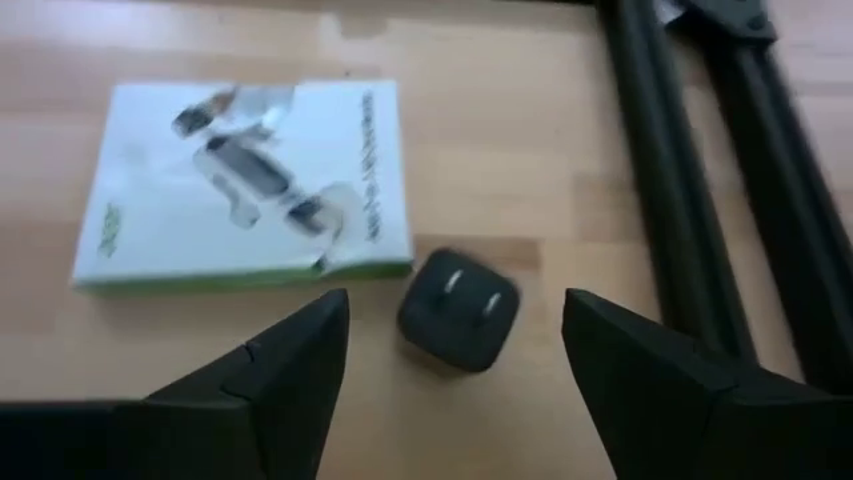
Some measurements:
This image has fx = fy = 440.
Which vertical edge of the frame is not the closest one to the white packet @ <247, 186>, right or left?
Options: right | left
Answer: right
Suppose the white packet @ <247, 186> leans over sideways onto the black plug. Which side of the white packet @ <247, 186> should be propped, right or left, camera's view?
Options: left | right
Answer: right
